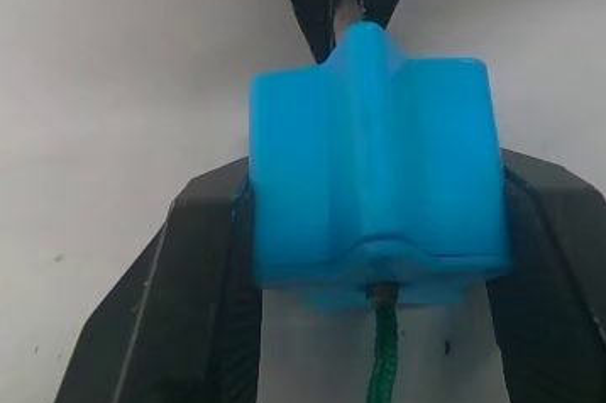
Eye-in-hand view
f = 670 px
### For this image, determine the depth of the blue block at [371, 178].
75 mm

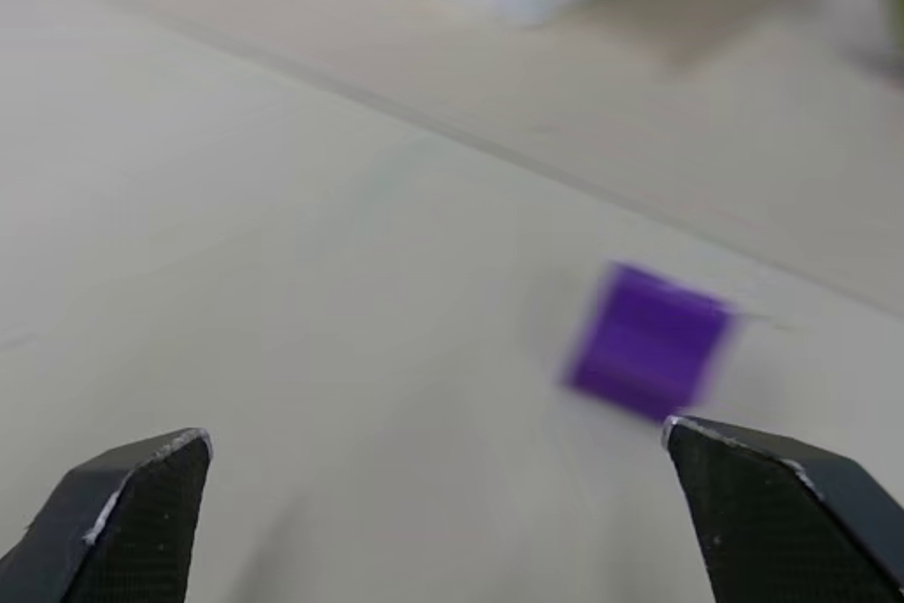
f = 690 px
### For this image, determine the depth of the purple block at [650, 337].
162 mm

